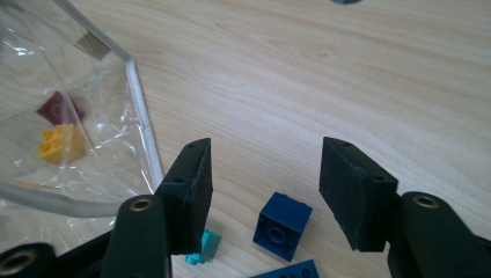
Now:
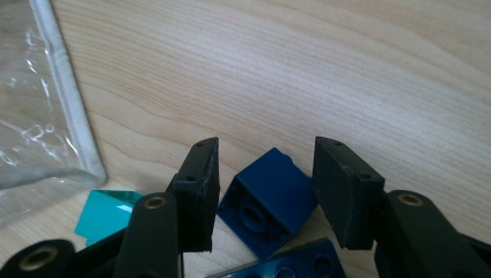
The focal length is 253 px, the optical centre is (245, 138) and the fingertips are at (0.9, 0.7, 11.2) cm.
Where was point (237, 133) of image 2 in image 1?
[259, 188]
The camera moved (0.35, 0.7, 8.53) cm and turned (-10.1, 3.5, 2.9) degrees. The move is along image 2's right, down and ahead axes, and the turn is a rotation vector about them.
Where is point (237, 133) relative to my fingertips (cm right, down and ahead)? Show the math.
Match in image 1: (259, 188)
Lens distortion: small
Without the rotation = (259, 188) rotated by (10.1, -3.5, -2.9) degrees = (245, 142)
Parallax in y = 142 - 133 = 9 px, too small to triangulate
Depth by eye: about 13.5 cm
Right of the camera = (x - centre x) * depth / focal length = (237 - 245) * 13.5 / 253 = -0.4 cm
Down from the camera = (y - centre y) * depth / focal length = (133 - 138) * 13.5 / 253 = -0.3 cm
Offset = (right, down, depth) - fingertips = (-0.4, -0.3, 13.5) - (0.9, 0.7, 11.2) = (-1.3, -1.0, 2.3) cm
Would the fingertips close on that exact spot? no
